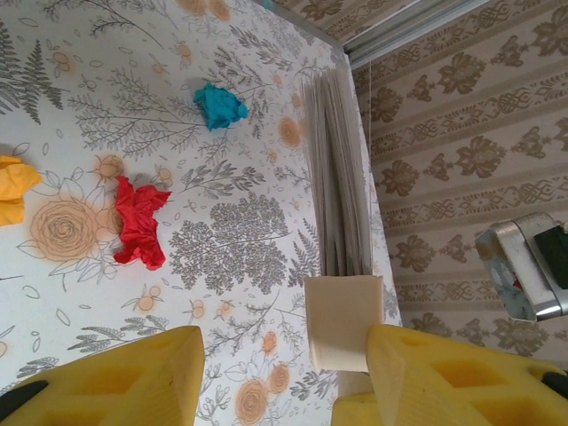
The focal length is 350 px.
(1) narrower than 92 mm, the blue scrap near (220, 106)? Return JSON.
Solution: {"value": true}
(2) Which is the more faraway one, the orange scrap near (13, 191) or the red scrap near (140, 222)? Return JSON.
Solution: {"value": "red scrap"}
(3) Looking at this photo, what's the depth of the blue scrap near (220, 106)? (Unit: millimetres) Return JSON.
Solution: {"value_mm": 335}
